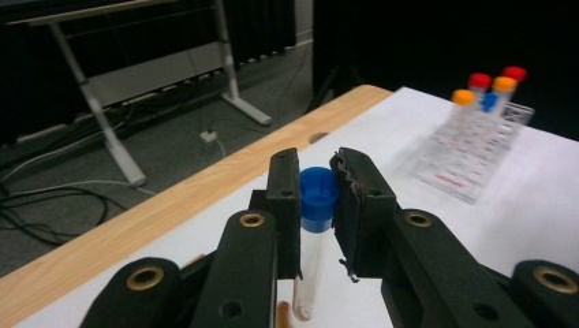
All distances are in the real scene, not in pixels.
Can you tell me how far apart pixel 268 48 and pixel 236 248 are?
8.575ft

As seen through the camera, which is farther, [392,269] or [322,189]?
[322,189]

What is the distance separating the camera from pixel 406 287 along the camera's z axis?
6.8cm

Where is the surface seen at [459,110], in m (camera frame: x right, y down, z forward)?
(0.209, -0.067, 0.363)

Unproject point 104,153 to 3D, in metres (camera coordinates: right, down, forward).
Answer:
(-0.987, -0.059, 1.573)

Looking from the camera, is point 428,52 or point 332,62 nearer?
point 428,52

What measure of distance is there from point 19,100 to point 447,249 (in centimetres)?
216.8

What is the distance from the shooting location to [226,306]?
4.9 cm

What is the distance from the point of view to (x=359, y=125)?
1.761 feet

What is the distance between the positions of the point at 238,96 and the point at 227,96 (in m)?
0.106

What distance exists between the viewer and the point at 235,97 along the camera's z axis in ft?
6.127

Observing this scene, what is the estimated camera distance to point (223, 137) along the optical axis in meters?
1.630

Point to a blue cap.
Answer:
(317,198)

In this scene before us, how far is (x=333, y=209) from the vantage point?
96 millimetres

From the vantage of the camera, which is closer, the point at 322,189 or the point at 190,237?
the point at 322,189

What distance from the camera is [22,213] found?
1.262 m

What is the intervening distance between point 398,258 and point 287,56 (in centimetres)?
263.1

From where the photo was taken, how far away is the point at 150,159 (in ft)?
4.967
